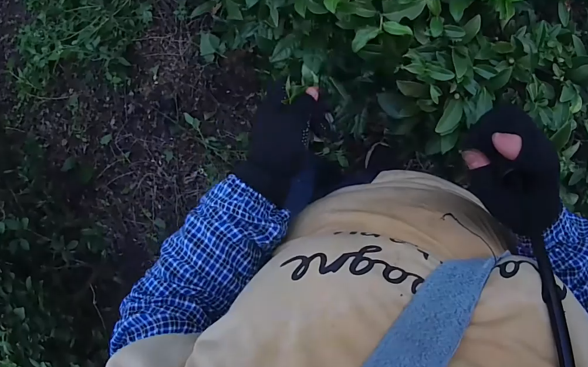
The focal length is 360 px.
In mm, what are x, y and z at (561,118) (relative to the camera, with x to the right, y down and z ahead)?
(308, -74, 328)

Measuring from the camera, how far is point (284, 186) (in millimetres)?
388

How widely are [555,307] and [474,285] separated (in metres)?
0.060

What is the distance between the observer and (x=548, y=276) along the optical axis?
0.615ft

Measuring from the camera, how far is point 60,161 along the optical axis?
1353mm

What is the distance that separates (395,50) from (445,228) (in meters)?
0.222

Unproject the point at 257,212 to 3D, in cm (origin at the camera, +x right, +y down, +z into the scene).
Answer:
(-3.6, 2.9, 34.9)

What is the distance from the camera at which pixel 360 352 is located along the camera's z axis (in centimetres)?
18.0

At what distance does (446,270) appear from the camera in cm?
22.8

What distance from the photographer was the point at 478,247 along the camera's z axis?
27.4cm

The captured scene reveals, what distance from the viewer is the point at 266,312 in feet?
0.648

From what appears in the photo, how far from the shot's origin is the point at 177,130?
1.262m

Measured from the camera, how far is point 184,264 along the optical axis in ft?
1.093

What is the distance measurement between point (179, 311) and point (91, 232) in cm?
90.0

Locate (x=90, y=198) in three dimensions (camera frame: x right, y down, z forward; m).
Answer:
(-0.875, 0.067, 1.379)

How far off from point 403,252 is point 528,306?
0.311 ft
